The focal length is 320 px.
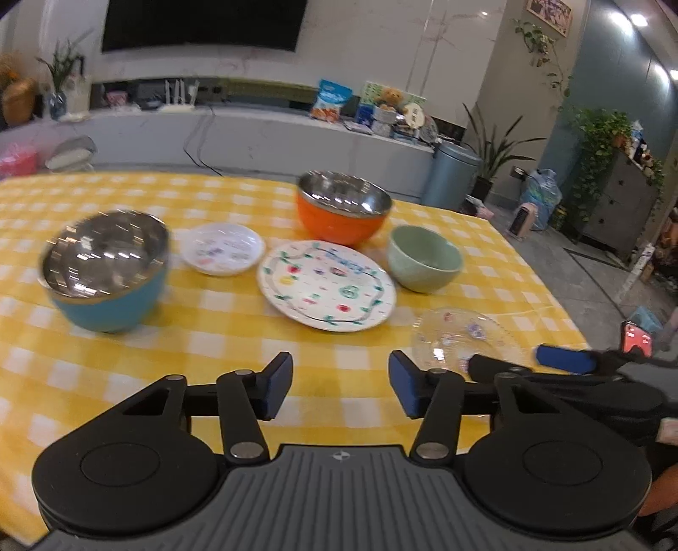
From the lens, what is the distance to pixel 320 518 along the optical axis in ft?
0.142

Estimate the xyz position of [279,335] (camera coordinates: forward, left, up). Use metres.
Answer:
(0.275, 0.053, -0.046)

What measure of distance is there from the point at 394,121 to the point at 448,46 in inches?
24.86

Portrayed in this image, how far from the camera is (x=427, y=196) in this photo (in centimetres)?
167.1

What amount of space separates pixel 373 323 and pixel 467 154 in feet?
4.885

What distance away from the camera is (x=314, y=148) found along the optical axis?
1.553 metres

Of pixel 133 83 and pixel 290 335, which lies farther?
pixel 133 83

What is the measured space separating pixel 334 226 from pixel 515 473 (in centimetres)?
32.9

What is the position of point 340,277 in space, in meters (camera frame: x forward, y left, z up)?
(0.350, -0.001, 0.006)

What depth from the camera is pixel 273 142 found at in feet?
4.903

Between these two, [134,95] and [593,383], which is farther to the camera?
[134,95]

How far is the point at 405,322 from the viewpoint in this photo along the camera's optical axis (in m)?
0.325

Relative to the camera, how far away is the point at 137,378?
202 millimetres

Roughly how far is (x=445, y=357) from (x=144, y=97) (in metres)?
2.008

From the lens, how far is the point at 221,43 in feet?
4.002

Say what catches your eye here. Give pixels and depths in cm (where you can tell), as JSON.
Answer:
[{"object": "clear glass plate", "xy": [461, 339]}, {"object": "large patterned plate", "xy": [326, 286], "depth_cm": 33.4}, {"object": "blue steel-lined bowl", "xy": [106, 276], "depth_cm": 22.6}, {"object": "orange steel-lined bowl", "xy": [341, 208]}, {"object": "yellow checked tablecloth", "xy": [126, 360], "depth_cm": 21.0}, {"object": "pale green bowl", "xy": [423, 258]}]

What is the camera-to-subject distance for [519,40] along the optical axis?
1361 millimetres

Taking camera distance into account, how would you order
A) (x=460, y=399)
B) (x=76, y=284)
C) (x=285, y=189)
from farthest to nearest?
(x=285, y=189)
(x=76, y=284)
(x=460, y=399)
